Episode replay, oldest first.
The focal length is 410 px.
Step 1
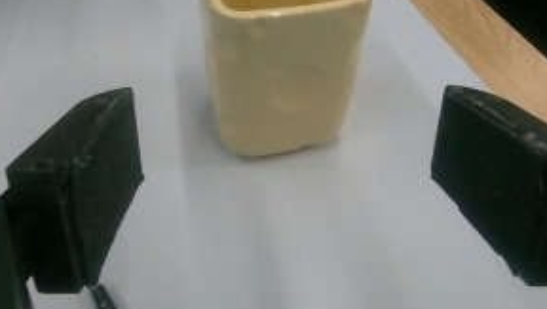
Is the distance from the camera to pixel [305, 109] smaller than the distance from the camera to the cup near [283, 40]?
No

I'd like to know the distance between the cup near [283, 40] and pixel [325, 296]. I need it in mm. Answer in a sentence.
Between the cup near [283, 40] and pixel [325, 296], the distance is 131 millimeters.

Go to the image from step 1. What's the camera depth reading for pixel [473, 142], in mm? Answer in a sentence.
The scene depth at pixel [473, 142] is 87 millimeters.

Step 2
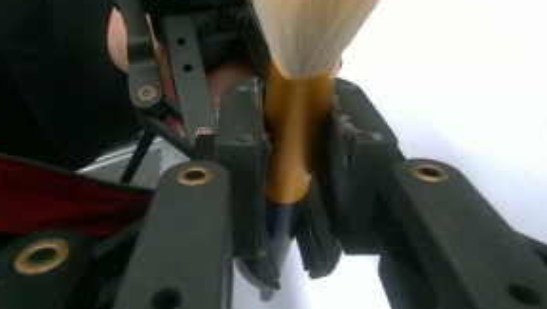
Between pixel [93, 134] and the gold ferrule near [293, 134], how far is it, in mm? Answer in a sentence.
The estimated distance from pixel [93, 134] to the gold ferrule near [293, 134] is 203 millimeters.

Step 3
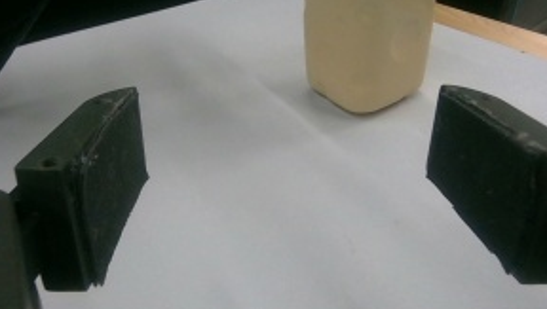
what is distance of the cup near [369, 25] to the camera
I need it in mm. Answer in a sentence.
The camera is separated from the cup near [369, 25] by 289 millimeters.

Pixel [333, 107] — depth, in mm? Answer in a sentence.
The z-distance from the camera to pixel [333, 107] is 361 millimeters.

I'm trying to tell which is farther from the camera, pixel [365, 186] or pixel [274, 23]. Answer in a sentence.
Of pixel [365, 186] and pixel [274, 23], the more distant from the viewpoint is pixel [274, 23].

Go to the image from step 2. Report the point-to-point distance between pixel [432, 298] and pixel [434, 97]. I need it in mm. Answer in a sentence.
The segment joining pixel [432, 298] and pixel [434, 97] has a length of 254 millimeters.

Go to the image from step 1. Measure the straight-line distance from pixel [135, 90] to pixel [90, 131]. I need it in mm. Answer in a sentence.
Measured point to point, pixel [135, 90] and pixel [90, 131] are 248 millimeters apart.

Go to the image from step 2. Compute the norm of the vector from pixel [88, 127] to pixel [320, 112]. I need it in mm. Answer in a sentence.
The Euclidean distance from pixel [88, 127] to pixel [320, 112] measures 206 millimeters.

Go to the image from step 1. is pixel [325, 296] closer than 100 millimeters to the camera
No

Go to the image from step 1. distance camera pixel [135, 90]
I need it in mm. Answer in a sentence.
The depth of pixel [135, 90] is 311 millimeters.

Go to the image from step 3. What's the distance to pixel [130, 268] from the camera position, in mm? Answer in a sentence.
In camera coordinates, pixel [130, 268] has a depth of 242 millimeters.

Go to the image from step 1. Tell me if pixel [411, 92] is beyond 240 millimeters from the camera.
Yes

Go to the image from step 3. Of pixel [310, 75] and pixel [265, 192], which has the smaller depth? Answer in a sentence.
Depth-wise, of pixel [310, 75] and pixel [265, 192], the nearer is pixel [265, 192].

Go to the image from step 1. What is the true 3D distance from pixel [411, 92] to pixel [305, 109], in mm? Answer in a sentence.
The 3D distance between pixel [411, 92] and pixel [305, 109] comes to 123 millimeters.

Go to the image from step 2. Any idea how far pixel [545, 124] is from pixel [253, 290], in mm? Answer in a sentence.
The estimated distance from pixel [253, 290] to pixel [545, 124] is 204 millimeters.

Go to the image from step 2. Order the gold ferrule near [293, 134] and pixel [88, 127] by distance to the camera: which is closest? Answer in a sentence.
Comparing the gold ferrule near [293, 134] with pixel [88, 127], the nearer to the camera is the gold ferrule near [293, 134].

